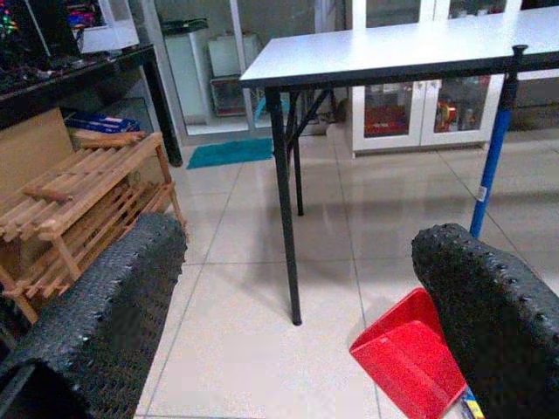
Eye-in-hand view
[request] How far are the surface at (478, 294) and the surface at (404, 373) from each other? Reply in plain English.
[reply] The distance is about 94.4 centimetres.
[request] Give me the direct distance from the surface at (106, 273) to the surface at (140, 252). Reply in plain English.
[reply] About 0.8 centimetres.
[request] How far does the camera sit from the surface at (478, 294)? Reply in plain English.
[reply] It's 7.5 centimetres away.
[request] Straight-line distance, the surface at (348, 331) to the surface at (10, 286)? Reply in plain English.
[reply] Estimated: 90.9 centimetres.
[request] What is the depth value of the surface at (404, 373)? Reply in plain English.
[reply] About 88.1 centimetres from the camera.
